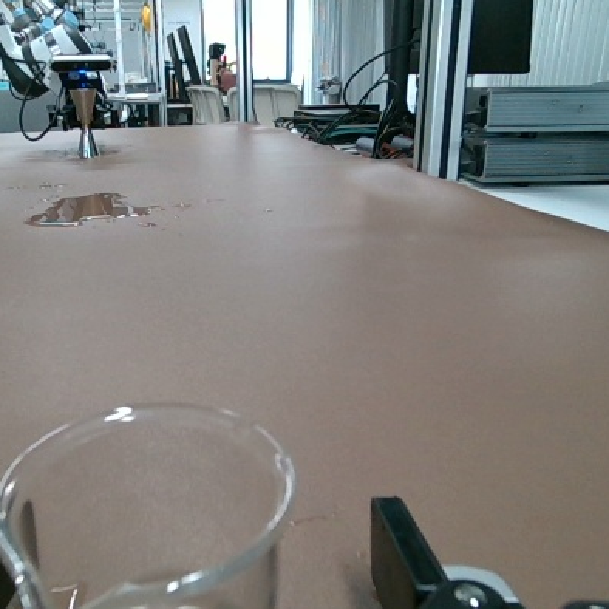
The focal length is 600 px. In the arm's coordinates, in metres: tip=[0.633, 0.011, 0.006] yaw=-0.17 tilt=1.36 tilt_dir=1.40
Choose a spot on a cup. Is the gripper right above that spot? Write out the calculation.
Cup: pixel (144, 524)
Spot straight below the gripper: (198, 539)
Gap right in the image ~ -0.016 m
Gap up in the image ~ 0.005 m
Image right, in the arm's axes = (cos(yaw), sin(yaw)) = (cos(-0.17), sin(-0.17)) = (0.986, -0.169)
Image up, in the arm's axes = (-sin(yaw), cos(yaw)) = (0.169, 0.986)
Move = gap right * image right + gap up * image up = -0.016 * (0.986, -0.169) + 0.005 * (0.169, 0.986) = (-0.015, 0.008) m
Target = tip + move = (0.633, 0.011) + (-0.015, 0.008) = (0.618, 0.019) m
Distance to move = sqrt((-0.015)**2 + 0.008**2) = 0.017 m
Lined up (within 0.02 m)? 0.017 < 0.02, so yes
